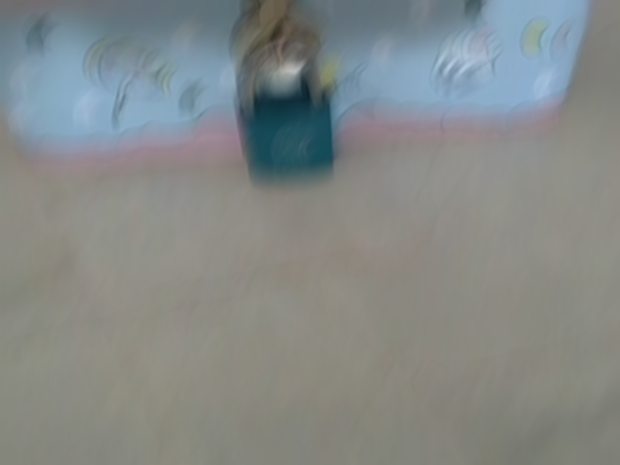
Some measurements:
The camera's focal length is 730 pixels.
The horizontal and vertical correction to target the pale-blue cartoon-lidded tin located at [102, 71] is 5.8 centimeters to the left and 0.3 centimeters up.
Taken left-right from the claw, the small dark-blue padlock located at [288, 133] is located 0.9 centimeters to the left.
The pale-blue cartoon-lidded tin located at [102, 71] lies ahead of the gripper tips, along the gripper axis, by 11.2 centimeters.
